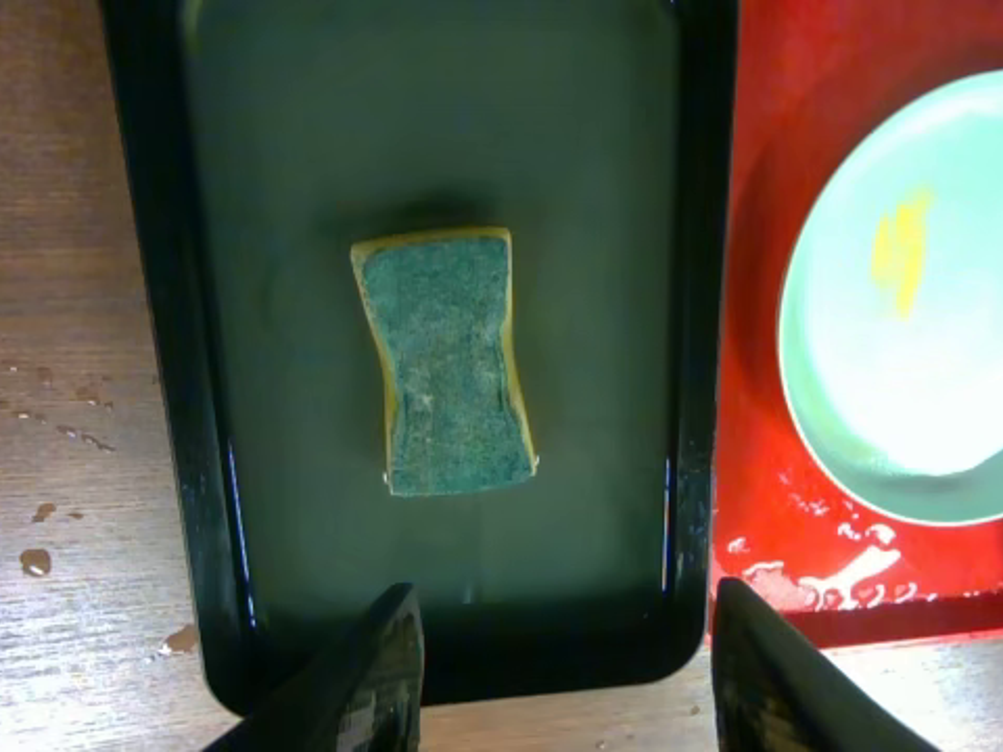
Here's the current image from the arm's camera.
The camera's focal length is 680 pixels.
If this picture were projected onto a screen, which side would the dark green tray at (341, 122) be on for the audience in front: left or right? left
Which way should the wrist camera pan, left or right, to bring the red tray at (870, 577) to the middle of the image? right
